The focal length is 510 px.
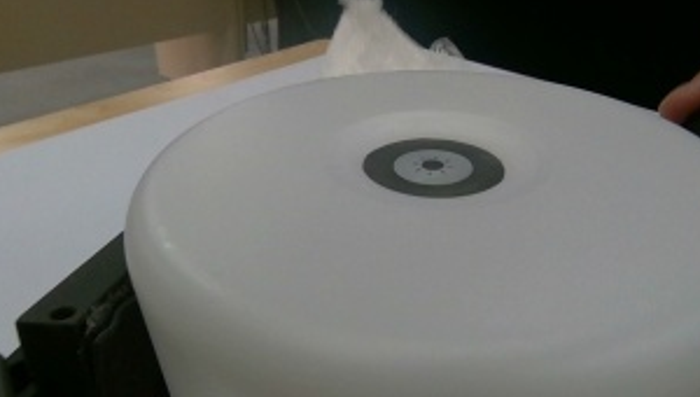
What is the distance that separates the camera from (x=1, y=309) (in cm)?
23.6

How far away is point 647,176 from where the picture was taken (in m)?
0.060

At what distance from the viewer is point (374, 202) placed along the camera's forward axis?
2.26 inches

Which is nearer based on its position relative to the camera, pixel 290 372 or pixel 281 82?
pixel 290 372

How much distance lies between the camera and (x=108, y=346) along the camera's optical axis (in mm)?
69

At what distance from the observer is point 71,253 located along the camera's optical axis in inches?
10.68

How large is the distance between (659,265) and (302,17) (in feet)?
4.897

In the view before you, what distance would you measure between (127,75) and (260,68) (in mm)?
1720

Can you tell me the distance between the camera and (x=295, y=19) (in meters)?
1.473

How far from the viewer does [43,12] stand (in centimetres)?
141.1

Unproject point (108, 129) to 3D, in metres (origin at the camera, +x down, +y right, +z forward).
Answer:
(-0.052, -0.184, 0.395)

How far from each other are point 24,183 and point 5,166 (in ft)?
0.094

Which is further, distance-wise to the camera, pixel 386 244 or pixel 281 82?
pixel 281 82

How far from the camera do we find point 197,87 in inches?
19.69

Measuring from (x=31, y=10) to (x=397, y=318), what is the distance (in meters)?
1.661

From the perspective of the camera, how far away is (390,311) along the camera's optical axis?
0.148 feet

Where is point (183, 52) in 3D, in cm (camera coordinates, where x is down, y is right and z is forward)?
(-56.2, -64.2, 201.1)

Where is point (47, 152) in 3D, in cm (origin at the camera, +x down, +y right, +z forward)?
(-3.1, -21.0, 36.0)

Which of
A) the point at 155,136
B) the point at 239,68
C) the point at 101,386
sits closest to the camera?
the point at 101,386

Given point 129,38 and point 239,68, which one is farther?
point 129,38

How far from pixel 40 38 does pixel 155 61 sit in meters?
0.723

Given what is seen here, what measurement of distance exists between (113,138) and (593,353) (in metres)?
0.398

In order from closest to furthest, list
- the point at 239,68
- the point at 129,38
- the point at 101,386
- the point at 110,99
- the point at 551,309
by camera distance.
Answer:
the point at 551,309 < the point at 101,386 < the point at 110,99 < the point at 239,68 < the point at 129,38
